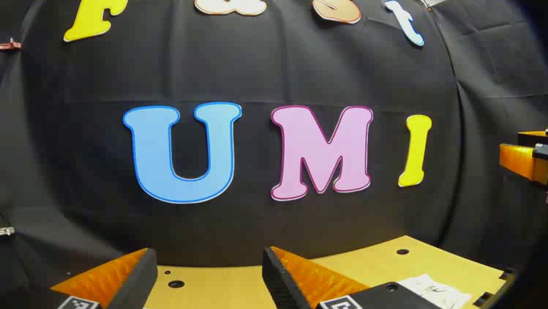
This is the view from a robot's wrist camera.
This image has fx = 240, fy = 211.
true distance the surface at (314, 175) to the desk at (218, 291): 51.8 cm.
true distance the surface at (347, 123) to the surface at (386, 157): 21.8 cm.
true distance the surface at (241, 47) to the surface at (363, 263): 96.0 cm.
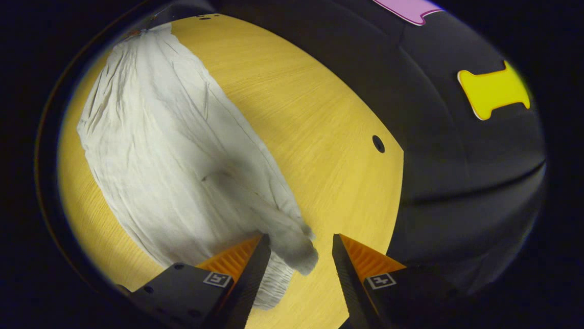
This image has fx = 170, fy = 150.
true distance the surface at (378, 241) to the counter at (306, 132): 27.6 cm.
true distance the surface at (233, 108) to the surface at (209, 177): 11.3 cm.
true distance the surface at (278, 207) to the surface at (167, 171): 13.4 cm.
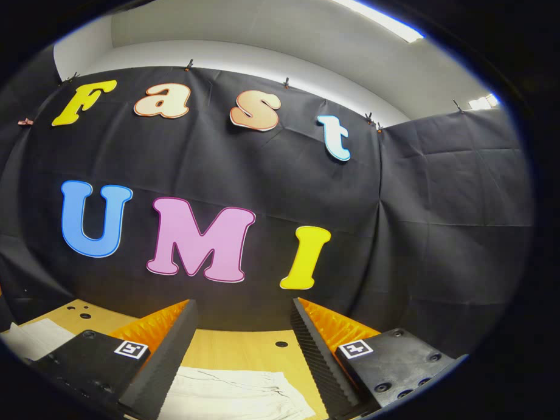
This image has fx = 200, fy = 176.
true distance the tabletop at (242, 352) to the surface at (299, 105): 114.6 cm.
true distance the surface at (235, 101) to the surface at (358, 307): 116.9 cm.
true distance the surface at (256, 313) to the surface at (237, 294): 14.1 cm.
